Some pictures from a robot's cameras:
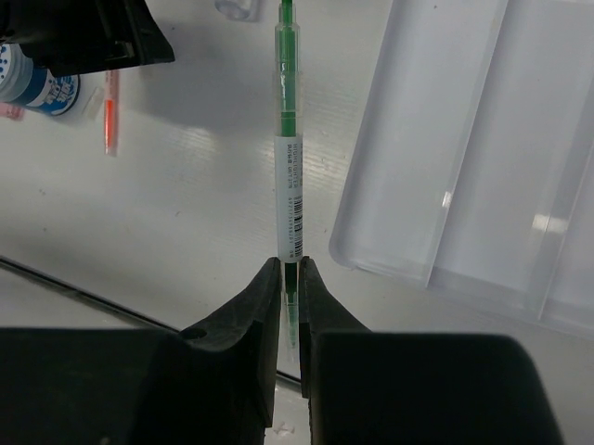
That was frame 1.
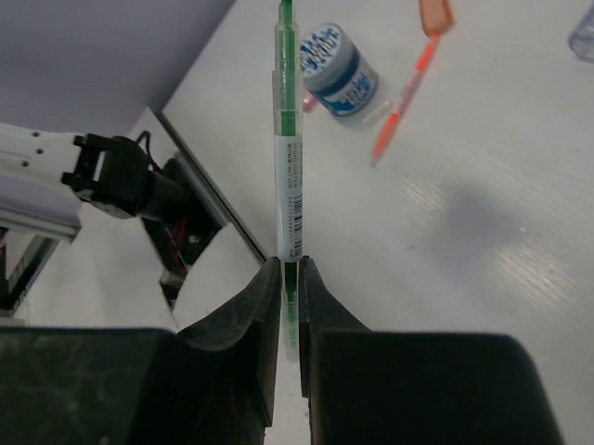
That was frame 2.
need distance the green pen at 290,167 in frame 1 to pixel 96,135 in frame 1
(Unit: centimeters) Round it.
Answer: 33 cm.
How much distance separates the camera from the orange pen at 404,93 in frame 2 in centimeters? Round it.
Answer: 36 cm.
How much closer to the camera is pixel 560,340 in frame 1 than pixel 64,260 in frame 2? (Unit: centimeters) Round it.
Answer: 45 cm.
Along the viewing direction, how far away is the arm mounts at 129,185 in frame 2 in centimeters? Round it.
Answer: 42 cm.
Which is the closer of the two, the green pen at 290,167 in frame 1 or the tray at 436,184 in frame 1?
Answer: The green pen.
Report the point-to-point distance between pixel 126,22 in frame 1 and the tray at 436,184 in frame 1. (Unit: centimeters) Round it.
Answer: 26 cm.
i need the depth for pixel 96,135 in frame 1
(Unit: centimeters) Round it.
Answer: 37 cm.
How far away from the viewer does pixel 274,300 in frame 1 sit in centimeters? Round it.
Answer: 10 cm.
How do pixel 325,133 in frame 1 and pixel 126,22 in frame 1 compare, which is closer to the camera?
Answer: Pixel 126,22 in frame 1.
